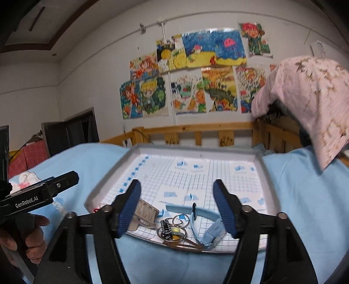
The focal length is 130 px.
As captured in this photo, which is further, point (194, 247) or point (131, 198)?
point (194, 247)

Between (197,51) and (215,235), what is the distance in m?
1.157

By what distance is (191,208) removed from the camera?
197 mm

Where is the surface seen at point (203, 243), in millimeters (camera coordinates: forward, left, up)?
(132, -34, -117)

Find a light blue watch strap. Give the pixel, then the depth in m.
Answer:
(202, 215), 0.190 m

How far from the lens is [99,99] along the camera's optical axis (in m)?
1.300

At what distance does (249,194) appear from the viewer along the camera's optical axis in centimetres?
22.3

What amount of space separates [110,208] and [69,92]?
231.7 cm

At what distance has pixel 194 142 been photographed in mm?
1080

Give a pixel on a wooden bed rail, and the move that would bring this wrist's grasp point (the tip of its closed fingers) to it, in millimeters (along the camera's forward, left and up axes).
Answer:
(196, 130), offset (900, -159, 166)

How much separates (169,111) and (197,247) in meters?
1.056

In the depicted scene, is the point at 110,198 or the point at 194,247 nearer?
the point at 194,247

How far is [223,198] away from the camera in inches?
3.37

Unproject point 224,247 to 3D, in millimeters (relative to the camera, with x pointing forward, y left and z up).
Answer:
(139, -67, -138)

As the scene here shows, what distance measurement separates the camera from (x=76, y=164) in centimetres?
31.1

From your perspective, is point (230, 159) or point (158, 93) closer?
point (230, 159)

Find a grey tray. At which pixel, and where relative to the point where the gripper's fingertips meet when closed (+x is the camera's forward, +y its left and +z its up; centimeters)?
(269, 181), offset (8.3, -18.4, -3.0)

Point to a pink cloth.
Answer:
(309,96)

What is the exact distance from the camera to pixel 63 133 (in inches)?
61.83

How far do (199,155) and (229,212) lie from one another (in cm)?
27.9

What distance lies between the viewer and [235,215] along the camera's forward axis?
2.59 inches
